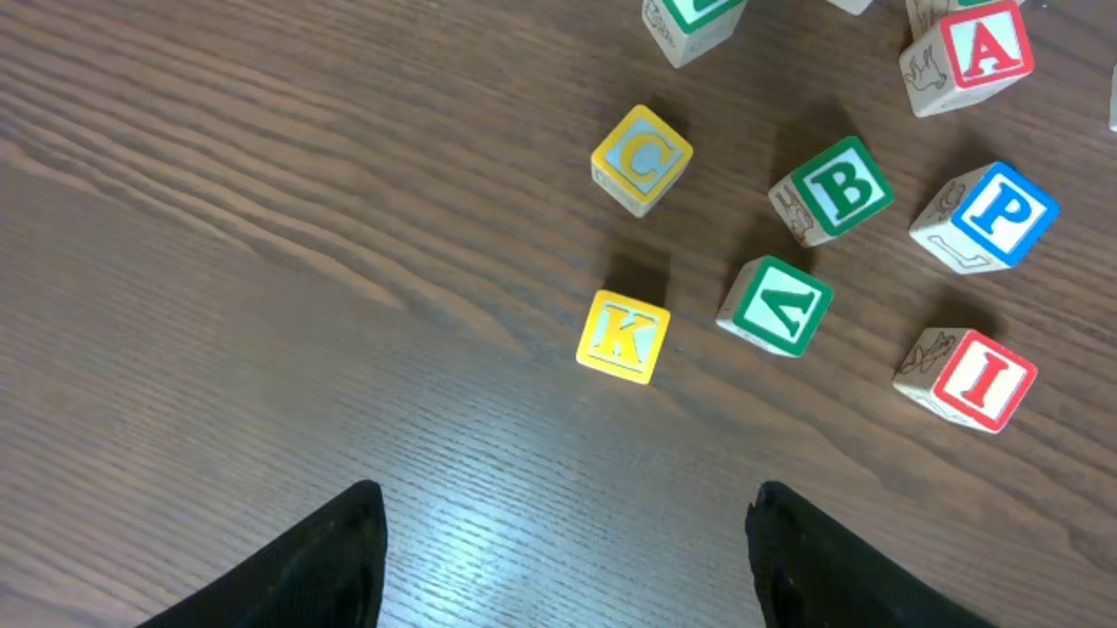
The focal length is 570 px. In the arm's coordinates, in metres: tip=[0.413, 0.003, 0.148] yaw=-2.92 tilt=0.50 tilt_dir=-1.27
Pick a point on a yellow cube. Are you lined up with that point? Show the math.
Yellow cube: pixel (641, 157)
Going straight down, the gripper lands at: (575, 405)
Offset right in the picture ~ 0.026 m
Offset up in the picture ~ 0.100 m
Picture right, in the arm's axes = (cos(yaw), sin(yaw)) = (cos(-2.92), sin(-2.92)) = (-0.976, -0.220)
Picture up, in the arm's axes = (-sin(yaw), cos(yaw)) = (0.220, -0.976)
Move = offset right * picture right + offset up * picture up = 0.026 * (-0.976, -0.220) + 0.100 * (0.220, -0.976) = (-0.003, -0.103) m
Goal = tip + move = (0.413, 0.003) + (-0.003, -0.103) = (0.410, -0.100) m
Length of the move = sqrt((-0.003)**2 + (-0.103)**2) = 0.103 m
Lined up (within 0.02 m)? 0.103 >= 0.02, so no
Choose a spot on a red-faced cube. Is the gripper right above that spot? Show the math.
Red-faced cube: pixel (964, 375)
Going straight down, the gripper lands at: (575, 405)
Offset right in the picture ~ 0.147 m
Offset up in the picture ~ 0.017 m
Picture right, in the arm's axes = (cos(yaw), sin(yaw)) = (cos(-2.92), sin(-2.92)) = (-0.976, -0.220)
Picture up, in the arm's axes = (-sin(yaw), cos(yaw)) = (0.220, -0.976)
Move = offset right * picture right + offset up * picture up = 0.147 * (-0.976, -0.220) + 0.017 * (0.220, -0.976) = (-0.140, -0.049) m
Goal = tip + move = (0.413, 0.003) + (-0.140, -0.049) = (0.273, -0.046) m
Length of the move = sqrt((-0.140)**2 + (-0.049)**2) = 0.148 m
Lined up (within 0.02 m)? 0.148 >= 0.02, so no
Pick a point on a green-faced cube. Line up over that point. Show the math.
Green-faced cube: pixel (831, 194)
Going straight down, the gripper lands at: (575, 405)
Offset right in the picture ~ 0.098 m
Offset up in the picture ~ 0.086 m
Picture right, in the arm's axes = (cos(yaw), sin(yaw)) = (cos(-2.92), sin(-2.92)) = (-0.976, -0.220)
Picture up, in the arm's axes = (-sin(yaw), cos(yaw)) = (0.220, -0.976)
Move = offset right * picture right + offset up * picture up = 0.098 * (-0.976, -0.220) + 0.086 * (0.220, -0.976) = (-0.077, -0.105) m
Goal = tip + move = (0.413, 0.003) + (-0.077, -0.105) = (0.336, -0.102) m
Length of the move = sqrt((-0.077)**2 + (-0.105)**2) = 0.130 m
Already lined up (within 0.02 m)? 0.130 >= 0.02, so no
